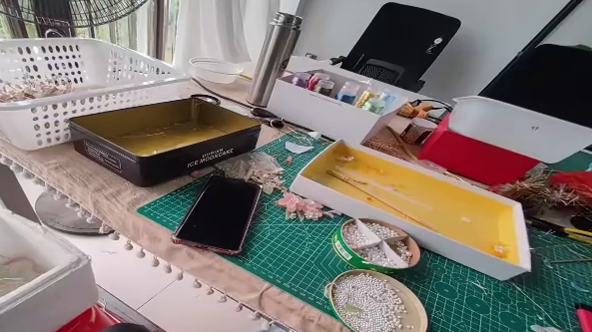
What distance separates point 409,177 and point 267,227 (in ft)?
1.043

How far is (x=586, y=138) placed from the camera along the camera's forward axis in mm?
580

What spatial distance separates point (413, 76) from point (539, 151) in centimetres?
164.7

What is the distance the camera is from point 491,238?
1.718 ft

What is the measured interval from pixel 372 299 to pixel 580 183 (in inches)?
22.70

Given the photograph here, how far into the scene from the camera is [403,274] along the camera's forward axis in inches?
15.11

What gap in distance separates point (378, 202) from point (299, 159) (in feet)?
0.543

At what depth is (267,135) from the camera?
0.654 meters

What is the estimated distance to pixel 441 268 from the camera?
41.4 centimetres

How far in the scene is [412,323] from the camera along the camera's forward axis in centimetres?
30.9

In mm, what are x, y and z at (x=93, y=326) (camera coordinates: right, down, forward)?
(-348, 362, 432)

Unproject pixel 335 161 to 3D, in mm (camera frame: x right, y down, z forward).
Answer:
(67, -7, 601)

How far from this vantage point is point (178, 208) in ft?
1.205

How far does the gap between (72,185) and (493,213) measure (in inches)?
25.08

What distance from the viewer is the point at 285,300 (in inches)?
11.49

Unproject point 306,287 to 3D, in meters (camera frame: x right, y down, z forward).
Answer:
(0.013, 0.169, 0.312)

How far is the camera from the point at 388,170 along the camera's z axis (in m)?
0.616
